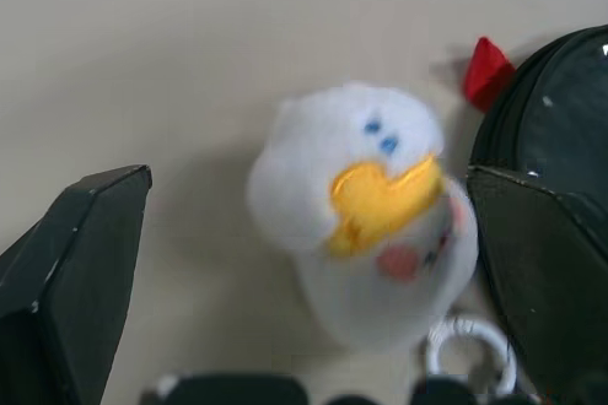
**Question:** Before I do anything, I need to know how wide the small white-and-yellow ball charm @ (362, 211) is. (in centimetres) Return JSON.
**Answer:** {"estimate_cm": 4.5}

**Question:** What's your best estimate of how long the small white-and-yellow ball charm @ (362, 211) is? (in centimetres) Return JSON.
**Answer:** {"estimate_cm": 6.8}

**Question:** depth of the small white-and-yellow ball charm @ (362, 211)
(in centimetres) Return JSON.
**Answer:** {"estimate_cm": 11.3}

